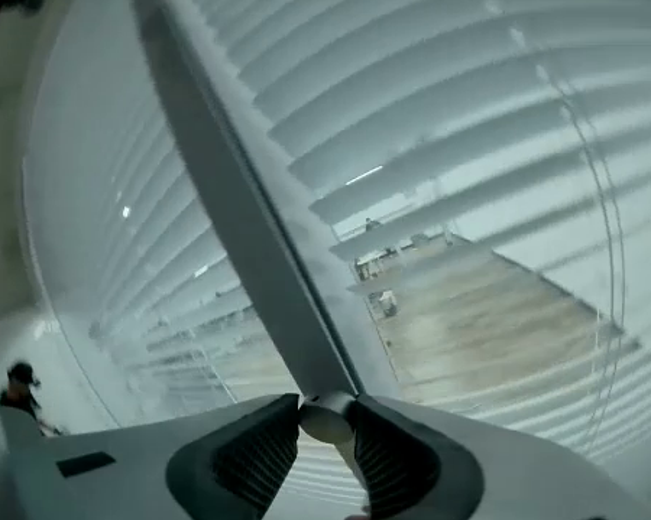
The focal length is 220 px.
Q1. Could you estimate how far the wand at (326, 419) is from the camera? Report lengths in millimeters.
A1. 91mm

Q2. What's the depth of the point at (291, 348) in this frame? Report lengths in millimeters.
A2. 119mm

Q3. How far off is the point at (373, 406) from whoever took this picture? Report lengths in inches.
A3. 3in

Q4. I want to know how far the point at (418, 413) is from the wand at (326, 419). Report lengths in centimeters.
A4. 5cm

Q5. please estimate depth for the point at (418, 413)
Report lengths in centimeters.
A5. 7cm

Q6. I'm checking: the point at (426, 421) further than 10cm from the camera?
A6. No

